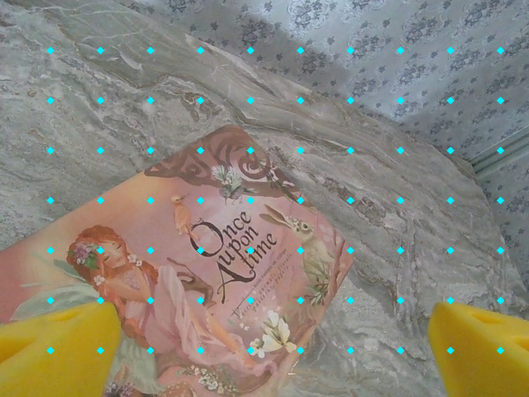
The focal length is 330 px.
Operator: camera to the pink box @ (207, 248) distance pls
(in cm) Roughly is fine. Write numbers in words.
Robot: twenty-four centimetres
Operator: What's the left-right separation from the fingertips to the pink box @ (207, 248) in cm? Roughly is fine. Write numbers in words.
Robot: five centimetres left
